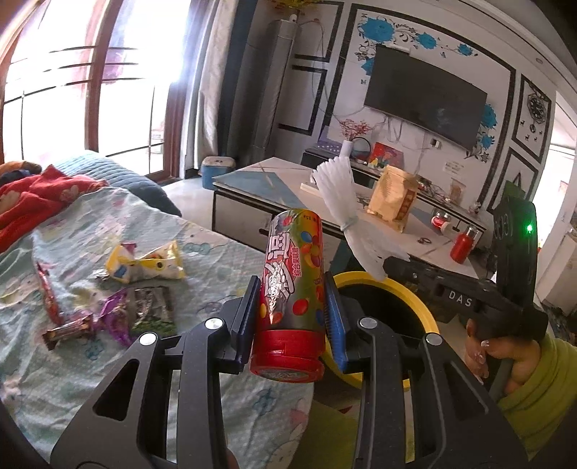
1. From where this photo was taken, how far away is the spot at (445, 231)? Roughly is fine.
Around 104 cm.
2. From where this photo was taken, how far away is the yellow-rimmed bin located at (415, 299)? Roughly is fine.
Around 42 cm.
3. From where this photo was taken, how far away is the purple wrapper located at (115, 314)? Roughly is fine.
Around 17 cm.
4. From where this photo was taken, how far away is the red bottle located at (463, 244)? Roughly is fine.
Around 77 cm.
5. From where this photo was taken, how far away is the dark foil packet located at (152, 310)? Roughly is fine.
Around 20 cm.
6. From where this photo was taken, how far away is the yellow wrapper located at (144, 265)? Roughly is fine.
Around 24 cm.
